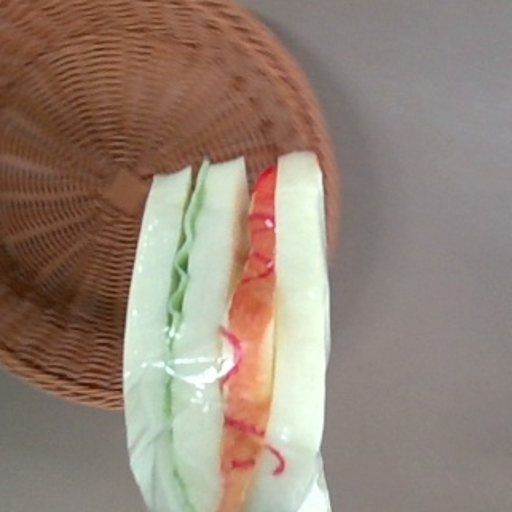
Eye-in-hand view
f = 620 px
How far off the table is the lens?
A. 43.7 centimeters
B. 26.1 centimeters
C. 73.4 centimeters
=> A.
